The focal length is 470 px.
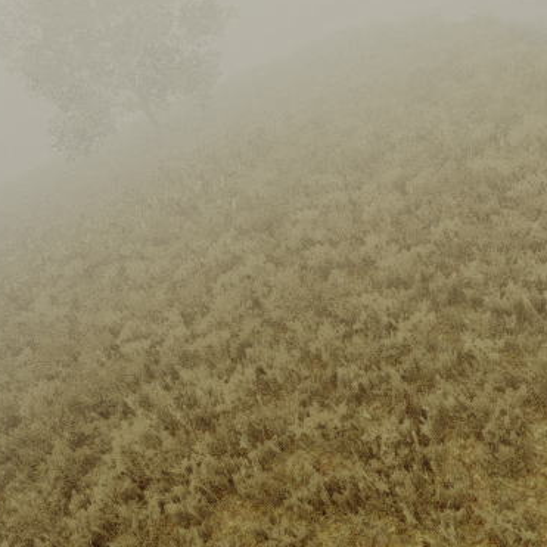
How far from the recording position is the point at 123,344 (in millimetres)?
7925

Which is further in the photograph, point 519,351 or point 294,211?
point 294,211

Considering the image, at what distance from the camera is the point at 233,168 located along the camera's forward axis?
517 inches

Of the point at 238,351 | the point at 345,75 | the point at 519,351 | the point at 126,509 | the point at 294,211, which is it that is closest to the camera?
the point at 126,509

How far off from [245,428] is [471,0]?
26881mm

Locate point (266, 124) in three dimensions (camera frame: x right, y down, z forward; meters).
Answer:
(-0.36, -5.47, 17.28)

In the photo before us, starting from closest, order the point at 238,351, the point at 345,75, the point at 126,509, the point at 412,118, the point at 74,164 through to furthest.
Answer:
1. the point at 126,509
2. the point at 238,351
3. the point at 412,118
4. the point at 345,75
5. the point at 74,164

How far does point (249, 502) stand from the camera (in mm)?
4918

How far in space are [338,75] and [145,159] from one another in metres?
8.83

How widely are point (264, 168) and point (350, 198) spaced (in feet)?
11.0

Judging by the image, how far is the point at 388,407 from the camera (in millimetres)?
5349

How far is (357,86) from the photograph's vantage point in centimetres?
1653

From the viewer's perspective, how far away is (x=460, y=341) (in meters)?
5.49

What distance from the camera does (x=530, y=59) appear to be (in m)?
11.8

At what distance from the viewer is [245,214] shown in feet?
34.6

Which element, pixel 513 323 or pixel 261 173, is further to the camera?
pixel 261 173

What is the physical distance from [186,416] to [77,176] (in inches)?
800

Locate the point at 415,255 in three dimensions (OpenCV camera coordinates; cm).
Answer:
(194, -26, 693)

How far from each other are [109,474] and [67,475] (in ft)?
2.11

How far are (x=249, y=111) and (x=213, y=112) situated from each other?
12.9 ft

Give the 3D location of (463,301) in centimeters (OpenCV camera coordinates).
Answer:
(237, 35, 635)

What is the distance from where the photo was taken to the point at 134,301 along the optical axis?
861 centimetres

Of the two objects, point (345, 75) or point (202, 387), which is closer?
point (202, 387)
